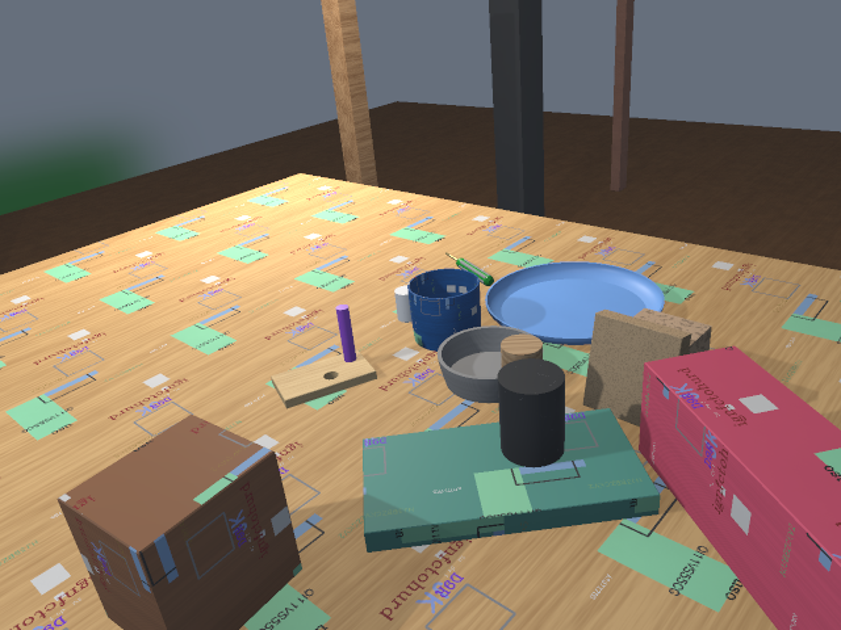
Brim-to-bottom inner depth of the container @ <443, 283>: 0.053 m
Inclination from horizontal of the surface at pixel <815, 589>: 90°
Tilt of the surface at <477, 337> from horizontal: 80°
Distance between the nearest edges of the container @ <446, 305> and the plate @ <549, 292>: 0.009 m
